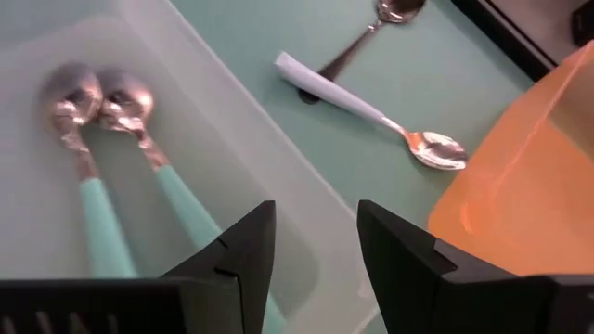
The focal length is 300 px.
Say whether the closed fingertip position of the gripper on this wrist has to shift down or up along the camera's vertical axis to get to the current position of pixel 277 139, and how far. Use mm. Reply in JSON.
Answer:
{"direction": "up", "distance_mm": 37}

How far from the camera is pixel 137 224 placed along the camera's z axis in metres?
0.167

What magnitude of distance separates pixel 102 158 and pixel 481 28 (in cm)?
34.2

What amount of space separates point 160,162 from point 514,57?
1.064 feet

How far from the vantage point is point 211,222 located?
0.174 m

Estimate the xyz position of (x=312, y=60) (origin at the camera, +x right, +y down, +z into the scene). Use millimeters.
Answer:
(12, -84, 236)

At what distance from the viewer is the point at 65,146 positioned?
0.569 ft

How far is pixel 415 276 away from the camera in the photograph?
6.9 centimetres

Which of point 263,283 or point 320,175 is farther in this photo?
point 320,175

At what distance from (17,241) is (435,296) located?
19.5 centimetres

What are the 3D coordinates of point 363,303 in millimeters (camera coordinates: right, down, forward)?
(40, 82, 180)

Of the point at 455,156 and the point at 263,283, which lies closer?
the point at 263,283

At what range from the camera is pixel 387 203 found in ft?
0.685

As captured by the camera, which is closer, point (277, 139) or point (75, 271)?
point (75, 271)

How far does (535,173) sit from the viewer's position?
0.243 meters

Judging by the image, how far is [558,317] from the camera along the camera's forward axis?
38 millimetres

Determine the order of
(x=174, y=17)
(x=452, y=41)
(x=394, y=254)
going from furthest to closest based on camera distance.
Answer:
1. (x=452, y=41)
2. (x=174, y=17)
3. (x=394, y=254)

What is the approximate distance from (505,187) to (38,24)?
1.157 ft

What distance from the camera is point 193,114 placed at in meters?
0.198

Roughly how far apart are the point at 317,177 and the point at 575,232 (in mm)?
207

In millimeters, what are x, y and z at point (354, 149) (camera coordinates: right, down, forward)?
(41, -13, 218)

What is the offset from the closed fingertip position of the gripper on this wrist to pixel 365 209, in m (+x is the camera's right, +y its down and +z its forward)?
(0.012, -0.005, -0.010)

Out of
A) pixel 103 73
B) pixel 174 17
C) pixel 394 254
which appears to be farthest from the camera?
pixel 174 17

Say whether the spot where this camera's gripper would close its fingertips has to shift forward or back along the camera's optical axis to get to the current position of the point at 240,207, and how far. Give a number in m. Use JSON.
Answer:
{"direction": "forward", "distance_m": 0.073}

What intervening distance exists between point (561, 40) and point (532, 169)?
0.153 metres

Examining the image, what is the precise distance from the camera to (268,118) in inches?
8.30

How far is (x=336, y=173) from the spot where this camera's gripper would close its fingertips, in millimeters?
101
